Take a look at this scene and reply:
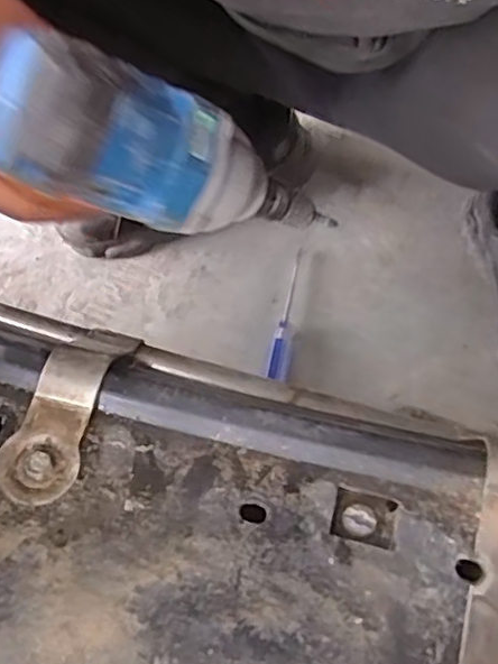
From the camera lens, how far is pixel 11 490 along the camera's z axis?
0.858 ft

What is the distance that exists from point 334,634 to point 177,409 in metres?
0.106

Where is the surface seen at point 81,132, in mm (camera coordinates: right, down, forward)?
(-57, -68, 230)

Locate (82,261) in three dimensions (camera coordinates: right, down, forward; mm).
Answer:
(-173, -73, 698)

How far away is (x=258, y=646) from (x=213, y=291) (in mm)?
454

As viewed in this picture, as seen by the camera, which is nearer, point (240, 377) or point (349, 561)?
point (349, 561)

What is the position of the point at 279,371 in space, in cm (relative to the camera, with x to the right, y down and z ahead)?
(2.8, 3.6, 59.4)

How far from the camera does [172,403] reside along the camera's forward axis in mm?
279

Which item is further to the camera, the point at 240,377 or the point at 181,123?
the point at 240,377

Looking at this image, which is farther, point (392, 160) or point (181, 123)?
point (392, 160)

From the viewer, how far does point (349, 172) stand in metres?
0.721

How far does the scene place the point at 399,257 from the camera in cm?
65.6

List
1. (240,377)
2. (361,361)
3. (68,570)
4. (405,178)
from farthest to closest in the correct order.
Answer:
1. (405,178)
2. (361,361)
3. (240,377)
4. (68,570)

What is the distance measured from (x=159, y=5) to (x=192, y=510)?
45.1cm

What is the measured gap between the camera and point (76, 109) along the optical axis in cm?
22.7

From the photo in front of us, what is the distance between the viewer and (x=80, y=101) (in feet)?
0.746

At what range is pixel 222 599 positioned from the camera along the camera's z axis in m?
0.243

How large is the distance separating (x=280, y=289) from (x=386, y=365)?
129 mm

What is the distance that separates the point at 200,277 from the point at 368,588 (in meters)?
0.462

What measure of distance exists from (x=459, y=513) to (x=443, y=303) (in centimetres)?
38.5

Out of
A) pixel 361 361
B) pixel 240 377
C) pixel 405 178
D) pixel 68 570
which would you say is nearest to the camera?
pixel 68 570

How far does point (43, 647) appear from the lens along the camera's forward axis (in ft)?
0.758

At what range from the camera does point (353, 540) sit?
0.260m
